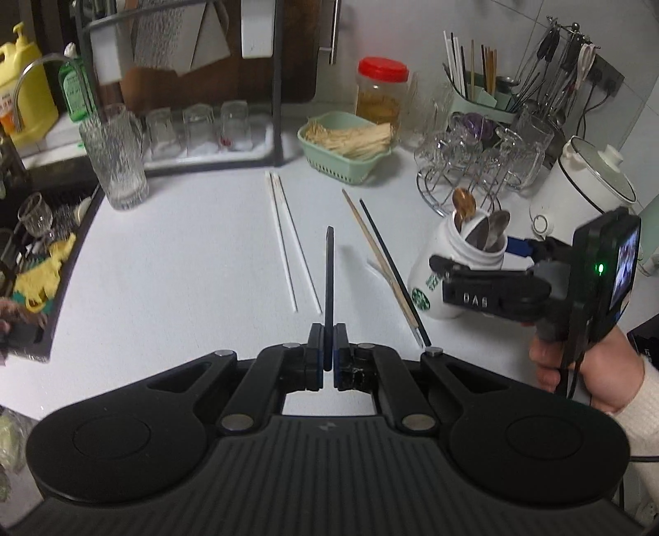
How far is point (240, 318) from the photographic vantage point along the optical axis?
341 millimetres

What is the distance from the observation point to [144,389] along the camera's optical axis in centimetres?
6.3

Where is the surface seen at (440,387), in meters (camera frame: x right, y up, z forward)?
(0.030, -0.035, 0.077)

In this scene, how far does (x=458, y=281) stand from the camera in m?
0.239

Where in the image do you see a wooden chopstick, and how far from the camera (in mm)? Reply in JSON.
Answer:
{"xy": [380, 259], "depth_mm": 410}

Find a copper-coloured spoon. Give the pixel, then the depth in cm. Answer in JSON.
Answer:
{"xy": [463, 205], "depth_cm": 27.7}

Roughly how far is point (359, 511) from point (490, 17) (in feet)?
2.365

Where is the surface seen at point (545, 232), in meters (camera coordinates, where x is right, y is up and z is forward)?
(0.384, 0.049, 0.457)

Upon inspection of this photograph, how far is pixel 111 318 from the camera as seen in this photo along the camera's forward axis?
12.31 inches

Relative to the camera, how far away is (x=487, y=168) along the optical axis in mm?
479

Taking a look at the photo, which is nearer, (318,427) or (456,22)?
(318,427)

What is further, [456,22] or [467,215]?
[456,22]

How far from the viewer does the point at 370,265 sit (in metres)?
0.404

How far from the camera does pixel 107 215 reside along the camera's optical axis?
0.406 meters

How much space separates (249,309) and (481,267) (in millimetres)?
255

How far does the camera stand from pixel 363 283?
15.25 inches

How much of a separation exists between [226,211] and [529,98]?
2.310 feet

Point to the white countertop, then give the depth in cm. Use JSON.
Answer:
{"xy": [173, 263], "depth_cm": 37.1}

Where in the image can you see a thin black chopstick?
(328, 288)

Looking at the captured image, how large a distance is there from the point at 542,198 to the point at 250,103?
553mm

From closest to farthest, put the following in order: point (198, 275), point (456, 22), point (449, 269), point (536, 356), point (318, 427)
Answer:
point (318, 427) → point (536, 356) → point (449, 269) → point (198, 275) → point (456, 22)

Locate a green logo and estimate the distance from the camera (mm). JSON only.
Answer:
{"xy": [421, 299], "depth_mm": 356}
